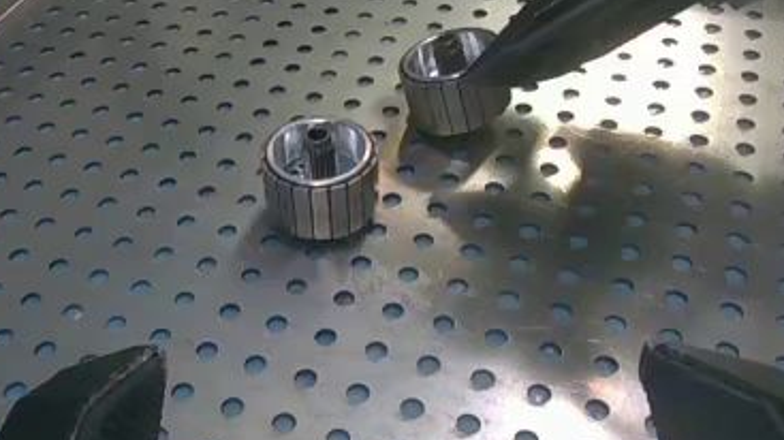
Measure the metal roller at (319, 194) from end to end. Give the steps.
True size ~ 3.6 cm
Edge pixels: (319, 118), (319, 238)
Apparent size = 238 - 118 = 120 px
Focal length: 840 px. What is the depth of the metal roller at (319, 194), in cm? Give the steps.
Depth = focal length * true size / apparent size = 840 * 3.6 / 120 = 25.2 cm
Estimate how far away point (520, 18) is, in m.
0.26
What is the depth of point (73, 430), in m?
0.08
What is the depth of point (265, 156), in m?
0.25
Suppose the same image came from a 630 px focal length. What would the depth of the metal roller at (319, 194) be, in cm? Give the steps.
Depth = focal length * true size / apparent size = 630 * 3.6 / 120 = 18.9 cm
